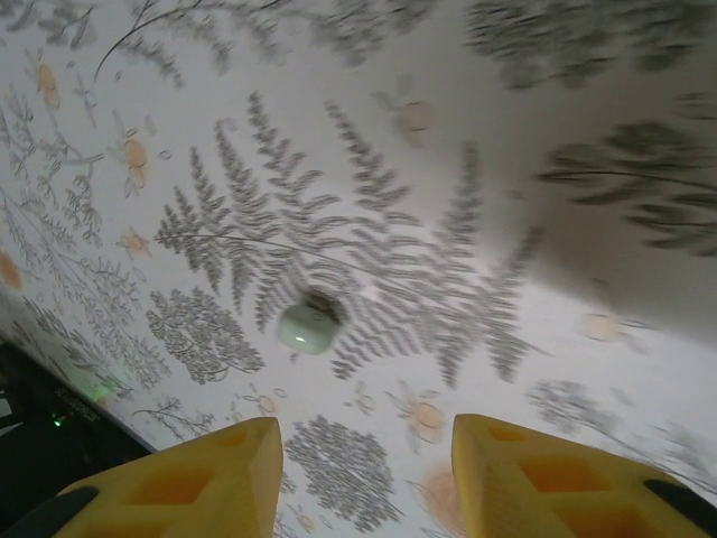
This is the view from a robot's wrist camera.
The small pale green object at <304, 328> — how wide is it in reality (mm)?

I'd estimate 20 mm.

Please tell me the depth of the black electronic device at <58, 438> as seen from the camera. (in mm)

Approximately 305 mm.

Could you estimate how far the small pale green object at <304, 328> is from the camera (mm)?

152 mm.

